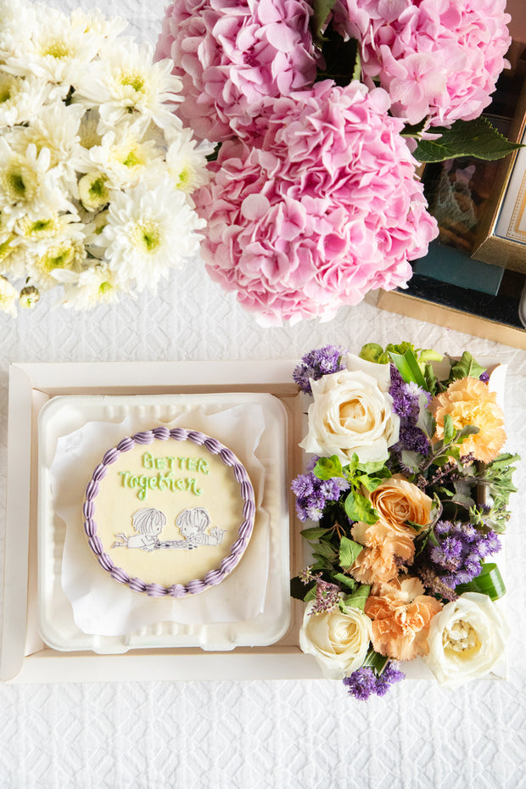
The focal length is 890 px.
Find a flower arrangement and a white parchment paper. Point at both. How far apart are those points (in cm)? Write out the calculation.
Flower arrangement: at (400, 515), depth ≈ 55.0 cm
White parchment paper: at (118, 598), depth ≈ 59.4 cm
Offset in the image plane ≈ 19.1 cm
Depth offset = 59.4 − 55.0 = 4.4 cm
Straight-line distance = √(offset in the image plane² + depth offset²) = √(19.1² + 4.4²) = 19.6 cm
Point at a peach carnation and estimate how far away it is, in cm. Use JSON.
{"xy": [472, 412], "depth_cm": 53.9}
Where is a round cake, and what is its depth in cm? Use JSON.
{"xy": [169, 512], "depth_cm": 59.2}
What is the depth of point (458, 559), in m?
0.541
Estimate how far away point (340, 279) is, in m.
0.440
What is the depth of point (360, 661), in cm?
54.3
